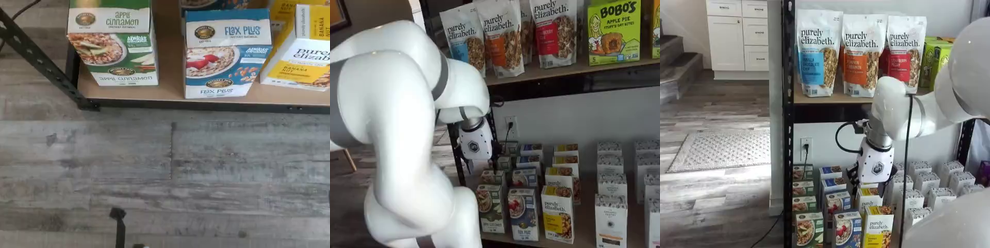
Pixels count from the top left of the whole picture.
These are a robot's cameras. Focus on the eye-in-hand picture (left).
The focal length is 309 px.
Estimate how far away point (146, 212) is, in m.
0.68
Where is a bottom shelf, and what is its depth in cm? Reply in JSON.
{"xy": [170, 92], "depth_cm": 65.2}
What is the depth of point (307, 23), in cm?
45.8
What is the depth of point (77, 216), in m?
0.69
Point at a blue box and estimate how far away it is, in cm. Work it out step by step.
Location: (227, 51)
Edge pixels: (184, 55), (269, 51)
Size in the image = sqrt((269 - 184)**2 + (55 - 51)**2) = 85 px
Real size ~ 12.6 cm
Depth = focal length * real size / size in the image = 309 * 12.6 / 85 = 45.8 cm
